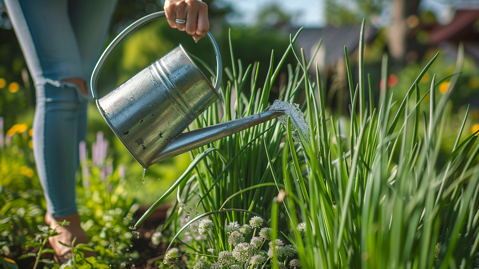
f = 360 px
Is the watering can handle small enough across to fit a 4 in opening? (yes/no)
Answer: No
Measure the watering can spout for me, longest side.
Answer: 10.8 in
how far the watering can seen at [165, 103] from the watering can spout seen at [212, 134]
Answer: 4.2 in
